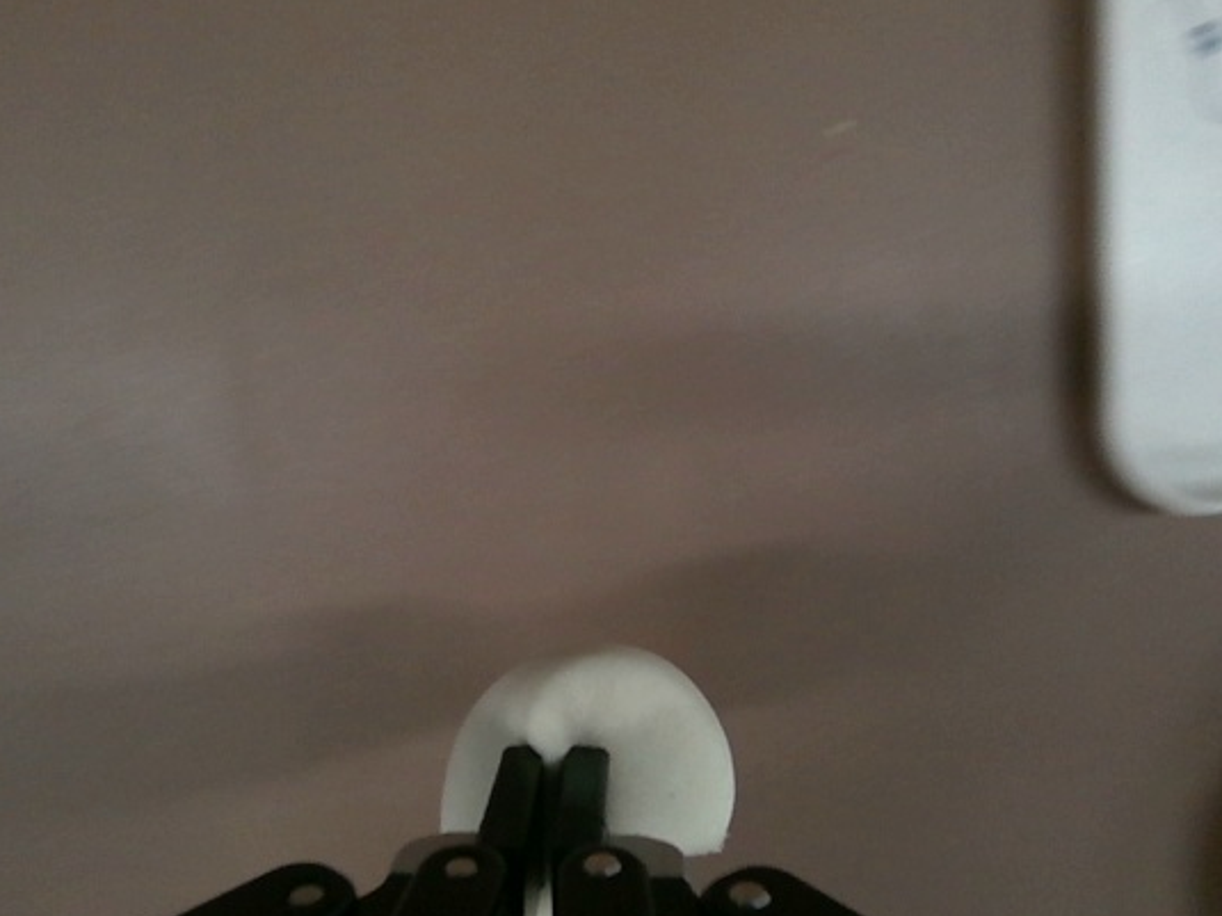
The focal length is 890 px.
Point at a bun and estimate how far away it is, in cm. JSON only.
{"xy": [633, 732], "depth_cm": 17.5}
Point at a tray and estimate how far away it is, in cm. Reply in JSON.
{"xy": [1216, 218], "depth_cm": 26.8}
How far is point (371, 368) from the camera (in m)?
0.254
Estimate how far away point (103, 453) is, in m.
0.249
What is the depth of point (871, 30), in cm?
25.8
